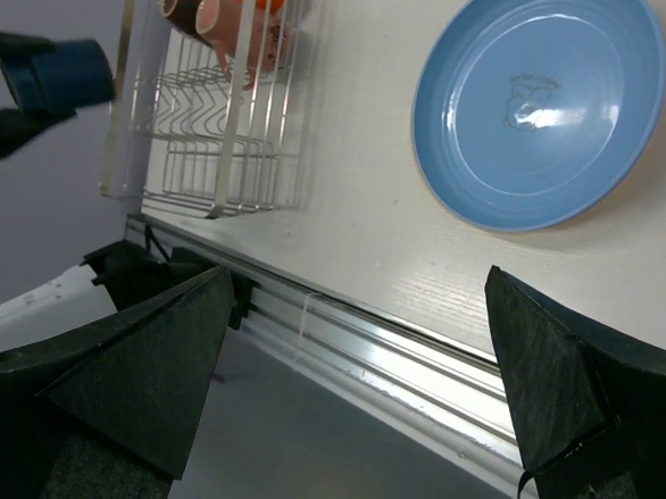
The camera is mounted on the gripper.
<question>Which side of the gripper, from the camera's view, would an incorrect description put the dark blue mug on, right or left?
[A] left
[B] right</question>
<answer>B</answer>
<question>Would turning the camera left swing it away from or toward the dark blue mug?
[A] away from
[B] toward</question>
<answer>B</answer>
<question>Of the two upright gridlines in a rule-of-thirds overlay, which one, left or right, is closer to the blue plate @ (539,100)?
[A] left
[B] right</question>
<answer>B</answer>
